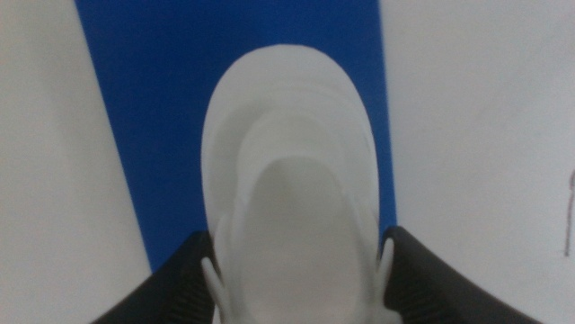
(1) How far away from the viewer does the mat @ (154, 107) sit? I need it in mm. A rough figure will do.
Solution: Somewhere near 159 mm.
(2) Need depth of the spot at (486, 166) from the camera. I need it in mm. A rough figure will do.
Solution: About 160 mm from the camera.
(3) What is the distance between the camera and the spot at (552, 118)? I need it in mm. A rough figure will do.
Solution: Around 153 mm.
